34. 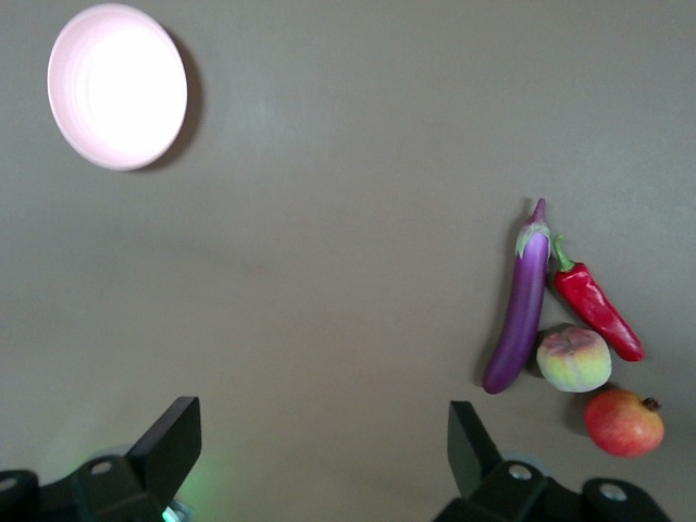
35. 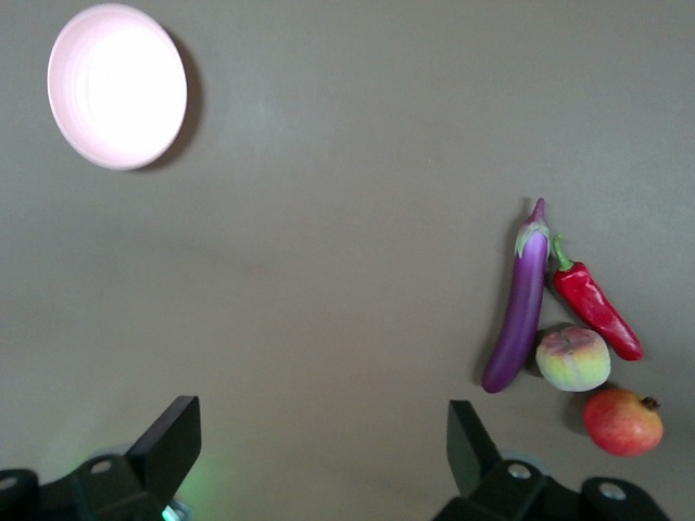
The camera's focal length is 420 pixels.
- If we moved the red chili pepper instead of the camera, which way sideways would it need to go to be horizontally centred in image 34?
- left
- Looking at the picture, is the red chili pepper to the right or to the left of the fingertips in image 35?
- right
